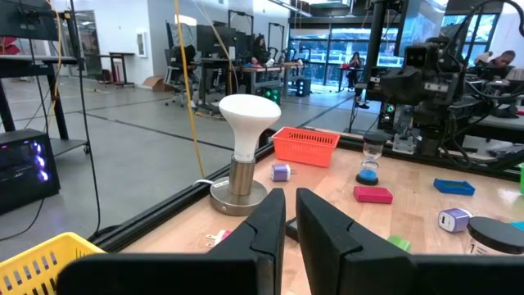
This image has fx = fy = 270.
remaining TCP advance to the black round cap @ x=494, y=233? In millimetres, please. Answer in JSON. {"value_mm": 104}
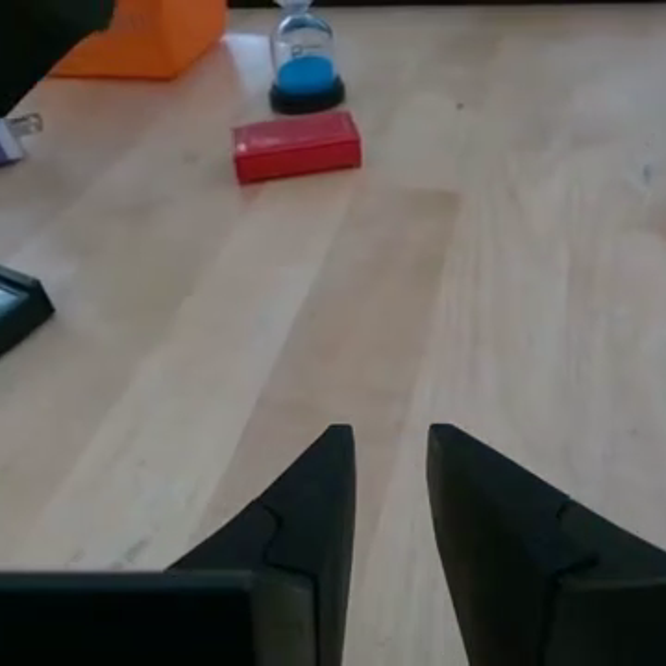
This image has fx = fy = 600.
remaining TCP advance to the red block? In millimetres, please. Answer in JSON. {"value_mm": 203}
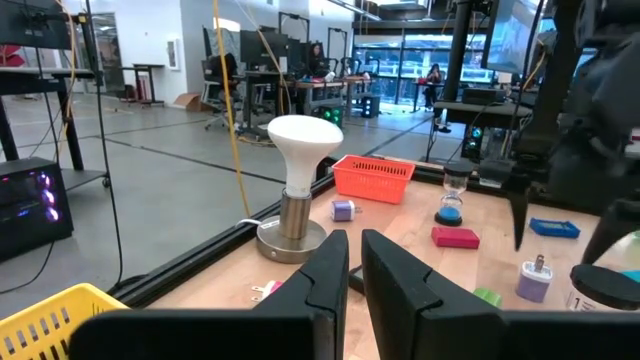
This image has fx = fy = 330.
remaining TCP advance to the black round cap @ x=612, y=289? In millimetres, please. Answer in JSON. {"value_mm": 99}
